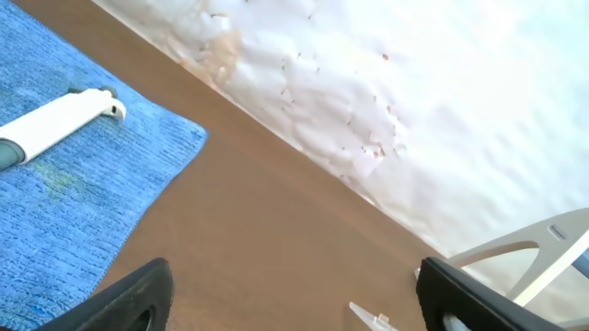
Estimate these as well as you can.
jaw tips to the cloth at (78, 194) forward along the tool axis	13.2 centimeters.
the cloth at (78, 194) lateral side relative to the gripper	Left.
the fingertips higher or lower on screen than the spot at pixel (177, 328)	Higher.
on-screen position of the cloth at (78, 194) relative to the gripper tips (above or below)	Above.
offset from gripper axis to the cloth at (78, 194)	Left 18.8 centimeters, then down 6.0 centimeters.
